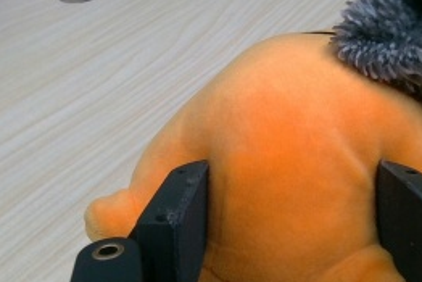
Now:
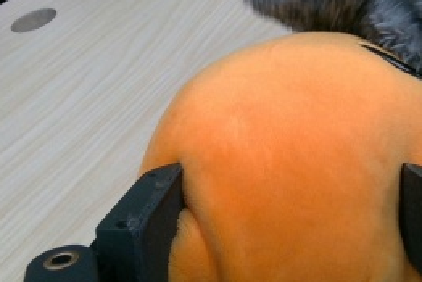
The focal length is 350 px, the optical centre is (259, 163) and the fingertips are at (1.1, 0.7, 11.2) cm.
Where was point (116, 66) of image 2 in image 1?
[166, 52]
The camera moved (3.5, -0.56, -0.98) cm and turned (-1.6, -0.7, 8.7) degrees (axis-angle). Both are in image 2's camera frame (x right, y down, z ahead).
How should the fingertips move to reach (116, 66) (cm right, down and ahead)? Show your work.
Same point in image 1: (166, 52)
Lens distortion: small
Corrected for the turn = (166, 52) rotated by (1.6, 0.7, -8.7) degrees = (153, 57)
Shift in x = 153 - 116 = 37 px
Pixels from centre = 153 - 259 = -106 px
Depth = (focal length × move right - pixels from centre × move ahead) / shift = (350 × 3.5 - (-106) × (-0.98)) / 37 = (1225 - 103.88) / 37 = 1121.12 / 37 = 30.3 cm
Right of the camera = (x - centre x) × depth / focal length = (116 - 259) × 30.3 / 350 = -12.4 cm
Down from the camera = (y - centre y) × depth / focal length = (66 - 163) × 30.3 / 350 = -8.4 cm
From the fingertips = (right, down, depth) - fingertips = (-12.4, -8.4, 30.3) - (1.1, 0.7, 11.2) = (-13.5, -9.1, 19.1) cm
If I closed now, would that point be between the fingertips? no
